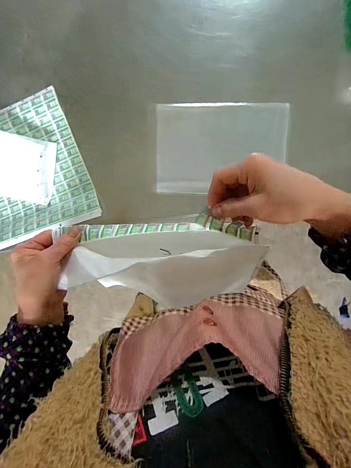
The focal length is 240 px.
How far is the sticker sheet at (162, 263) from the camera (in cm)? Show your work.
Endpoints: (64, 268), (262, 262)
Actual span ≈ 26.4 cm
Span in pixels = √((262 - 64)² + (268 - 262)²) = 198 px
Depth = focal length · actual span / span in pixels = 240 · 26.4 / 198 = 32.0 cm
